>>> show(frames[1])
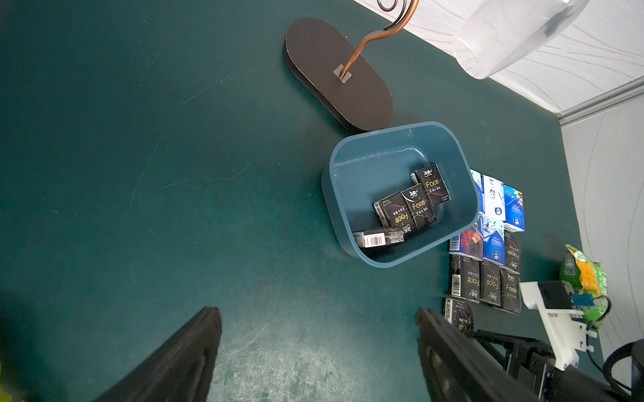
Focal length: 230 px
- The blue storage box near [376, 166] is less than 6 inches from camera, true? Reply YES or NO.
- NO.
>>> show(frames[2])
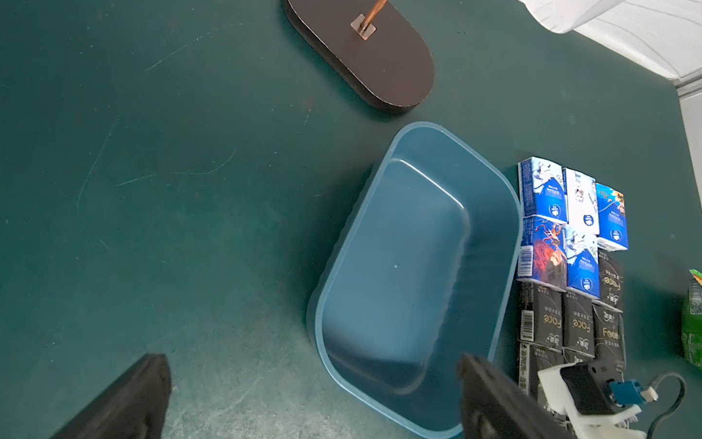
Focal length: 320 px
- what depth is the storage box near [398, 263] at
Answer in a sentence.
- The range from the camera to the storage box near [398, 263] is 14.1 inches.
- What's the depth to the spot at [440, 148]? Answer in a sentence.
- Seen from the camera, the spot at [440, 148] lies at a depth of 14.1 inches.
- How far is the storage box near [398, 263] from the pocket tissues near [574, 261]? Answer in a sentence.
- The straight-line distance between the storage box near [398, 263] and the pocket tissues near [574, 261] is 9.1 inches.
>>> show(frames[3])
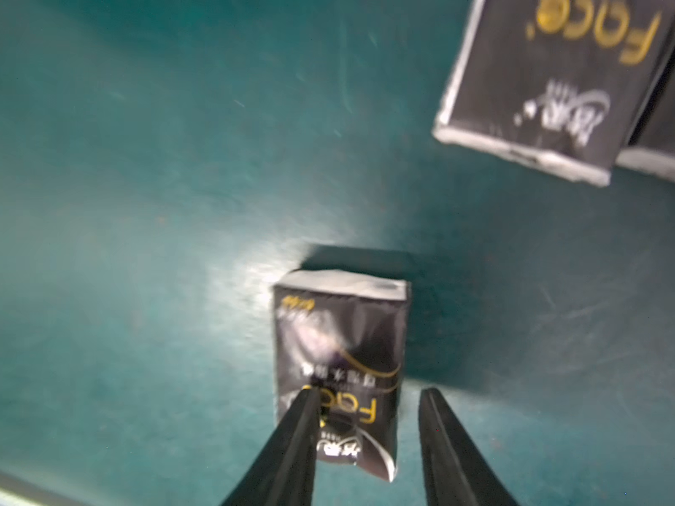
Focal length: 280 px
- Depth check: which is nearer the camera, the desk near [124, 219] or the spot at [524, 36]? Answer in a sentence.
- In the depth comparison of the desk near [124, 219] and the spot at [524, 36], the closer one is the spot at [524, 36].
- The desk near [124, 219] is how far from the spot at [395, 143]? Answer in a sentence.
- Going straight from the spot at [395, 143] to the desk near [124, 219] covers 4.8 inches.
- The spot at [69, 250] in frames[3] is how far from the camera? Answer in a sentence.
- The camera sees the spot at [69, 250] in frames[3] at a depth of 5.6 inches.
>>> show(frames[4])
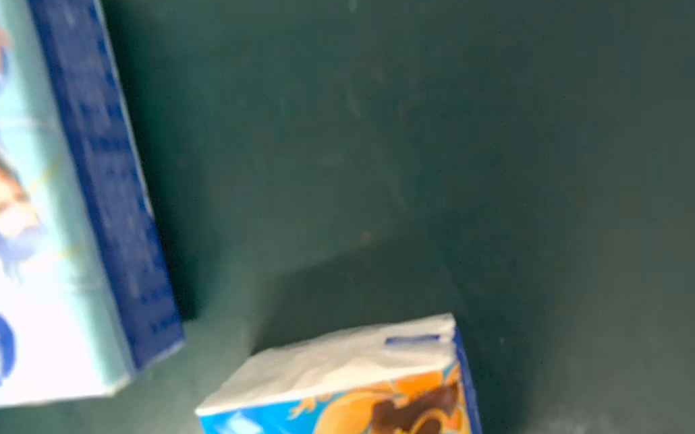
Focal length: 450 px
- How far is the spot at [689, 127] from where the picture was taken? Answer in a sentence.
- In camera coordinates, the spot at [689, 127] has a depth of 3.6 inches.
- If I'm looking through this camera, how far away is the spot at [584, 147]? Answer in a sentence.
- In camera coordinates, the spot at [584, 147] has a depth of 3.7 inches.
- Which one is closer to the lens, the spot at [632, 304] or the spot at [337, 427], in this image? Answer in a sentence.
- Checking the spot at [632, 304] against the spot at [337, 427], the one with less depth is the spot at [337, 427].
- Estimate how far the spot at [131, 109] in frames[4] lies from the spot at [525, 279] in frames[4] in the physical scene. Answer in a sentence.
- The spot at [525, 279] in frames[4] and the spot at [131, 109] in frames[4] sit about 3.6 inches from each other.
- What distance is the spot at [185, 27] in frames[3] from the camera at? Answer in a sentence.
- Seen from the camera, the spot at [185, 27] in frames[3] lies at a depth of 4.3 inches.
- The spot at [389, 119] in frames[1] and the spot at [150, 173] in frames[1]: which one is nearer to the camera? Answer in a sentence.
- Comparing how far the spot at [389, 119] in frames[1] and the spot at [150, 173] in frames[1] are from the camera, the nearer is the spot at [150, 173] in frames[1].
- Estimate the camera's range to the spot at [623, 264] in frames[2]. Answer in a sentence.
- From where the picture was taken, the spot at [623, 264] in frames[2] is about 20.0 inches away.
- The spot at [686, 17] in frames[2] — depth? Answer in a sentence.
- By my estimate, the spot at [686, 17] in frames[2] is 22.0 inches from the camera.
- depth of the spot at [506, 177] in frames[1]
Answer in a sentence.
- The spot at [506, 177] in frames[1] lies at roughly 19.1 inches from the camera.
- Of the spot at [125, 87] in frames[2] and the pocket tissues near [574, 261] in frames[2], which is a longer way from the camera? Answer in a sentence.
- Of the pair the spot at [125, 87] in frames[2] and the pocket tissues near [574, 261] in frames[2], the one farther out is the pocket tissues near [574, 261] in frames[2].
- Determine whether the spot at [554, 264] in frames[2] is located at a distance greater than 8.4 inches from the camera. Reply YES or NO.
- YES.
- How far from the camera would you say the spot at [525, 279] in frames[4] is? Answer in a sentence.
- The distance from the camera to the spot at [525, 279] in frames[4] is 3.8 inches.
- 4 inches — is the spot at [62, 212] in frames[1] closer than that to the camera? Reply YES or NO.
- NO.
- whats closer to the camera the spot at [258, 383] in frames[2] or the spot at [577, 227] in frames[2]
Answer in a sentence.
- Looking at the spot at [258, 383] in frames[2] and the spot at [577, 227] in frames[2], what sits nearer the lens is the spot at [258, 383] in frames[2].
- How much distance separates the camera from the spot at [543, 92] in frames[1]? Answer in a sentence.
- The camera sees the spot at [543, 92] in frames[1] at a depth of 22.8 inches.
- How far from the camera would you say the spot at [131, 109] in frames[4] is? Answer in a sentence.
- The z-distance from the camera to the spot at [131, 109] in frames[4] is 4.1 inches.
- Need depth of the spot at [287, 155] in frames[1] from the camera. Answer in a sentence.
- The distance between the camera and the spot at [287, 155] in frames[1] comes out to 12.9 inches.
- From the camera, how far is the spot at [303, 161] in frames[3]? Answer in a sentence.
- The spot at [303, 161] in frames[3] lies at roughly 4.3 inches from the camera.
